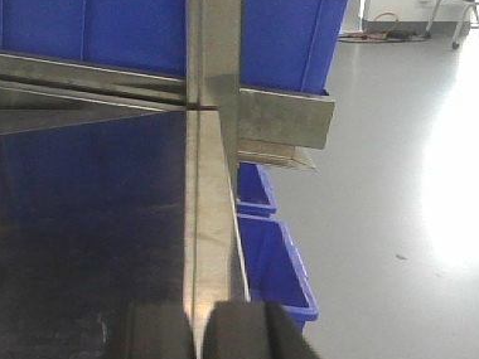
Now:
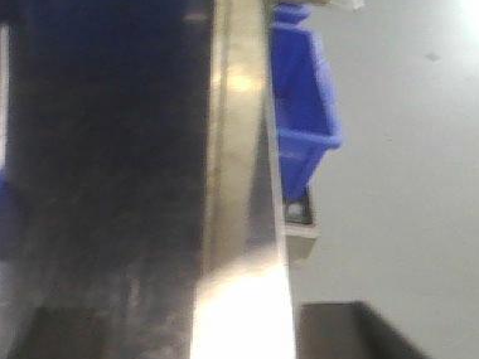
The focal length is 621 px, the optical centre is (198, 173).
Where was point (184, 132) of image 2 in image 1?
[156, 222]
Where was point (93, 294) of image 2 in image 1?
[65, 335]
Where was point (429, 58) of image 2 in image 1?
[397, 258]
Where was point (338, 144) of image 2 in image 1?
[315, 315]
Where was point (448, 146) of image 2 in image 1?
[432, 337]
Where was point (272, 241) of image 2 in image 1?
[241, 292]
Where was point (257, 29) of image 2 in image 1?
[222, 156]
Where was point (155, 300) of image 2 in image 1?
hidden
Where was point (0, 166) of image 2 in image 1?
out of view
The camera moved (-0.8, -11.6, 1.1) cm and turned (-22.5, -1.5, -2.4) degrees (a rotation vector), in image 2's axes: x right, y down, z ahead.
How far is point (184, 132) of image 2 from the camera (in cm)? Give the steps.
In image 1: (156, 222)
Lens distortion: small
With the camera's turn undone = (156, 222) rotated by (22.5, 1.5, 2.4) degrees = (174, -30)
Parallax in y = -30 - 132 = -162 px
Pixels from centre = -30 - 173 = -203 px
Depth = (focal length × move down - pixels from centre × move ahead) / parallax = (621 × (-11.6) - (-203) × 1.1) / (-162) = (-7203.6 - (-223.3)) / (-162) = -6980.3 / (-162) = 43.1 cm
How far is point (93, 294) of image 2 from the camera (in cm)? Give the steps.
In image 1: (65, 335)
Lens distortion: small
With the camera's turn undone = (65, 335) rotated by (22.5, 1.5, 2.4) degrees = (83, 82)
Parallax in y = 82 - 294 = -212 px
Pixels from centre = 82 - 173 = -91 px
Depth = (focal length × move down - pixels from centre × move ahead) / parallax = (621 × (-11.6) - (-91) × 1.1) / (-212) = (-7203.6 - (-100.1)) / (-212) = -7103.5 / (-212) = 33.5 cm
